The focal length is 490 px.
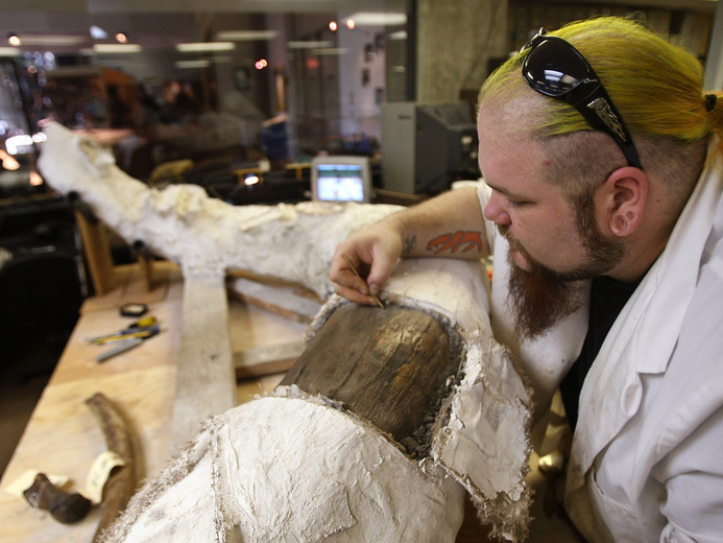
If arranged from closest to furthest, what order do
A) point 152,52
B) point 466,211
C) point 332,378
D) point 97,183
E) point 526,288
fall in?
point 332,378, point 526,288, point 466,211, point 97,183, point 152,52

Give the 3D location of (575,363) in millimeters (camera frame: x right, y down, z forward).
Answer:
(618, 267, 1400)

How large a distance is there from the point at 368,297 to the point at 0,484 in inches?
49.8

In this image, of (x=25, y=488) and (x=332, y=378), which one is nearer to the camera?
(x=332, y=378)

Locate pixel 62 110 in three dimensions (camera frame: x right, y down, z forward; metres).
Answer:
(-2.18, -1.18, 3.57)

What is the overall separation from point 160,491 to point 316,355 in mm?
421

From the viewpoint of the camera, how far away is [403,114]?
3.56 m

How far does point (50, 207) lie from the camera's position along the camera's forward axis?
149 inches

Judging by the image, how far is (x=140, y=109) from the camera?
3737 mm

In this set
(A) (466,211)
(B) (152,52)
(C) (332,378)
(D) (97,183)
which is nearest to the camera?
(C) (332,378)

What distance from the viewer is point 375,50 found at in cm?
411

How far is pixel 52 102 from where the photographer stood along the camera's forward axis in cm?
355

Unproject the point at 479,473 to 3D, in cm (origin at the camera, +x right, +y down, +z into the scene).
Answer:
(23, 40, 95)

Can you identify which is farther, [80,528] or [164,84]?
[164,84]

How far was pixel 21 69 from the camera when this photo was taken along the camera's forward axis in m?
3.42

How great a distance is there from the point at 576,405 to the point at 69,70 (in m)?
3.88

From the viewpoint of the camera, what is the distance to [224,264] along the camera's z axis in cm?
252

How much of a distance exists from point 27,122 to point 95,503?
3209mm

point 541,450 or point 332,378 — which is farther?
point 541,450

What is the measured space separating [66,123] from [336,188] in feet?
6.90

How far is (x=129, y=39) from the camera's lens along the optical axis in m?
3.54

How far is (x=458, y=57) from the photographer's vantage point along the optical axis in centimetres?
404

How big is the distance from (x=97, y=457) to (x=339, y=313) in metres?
0.95
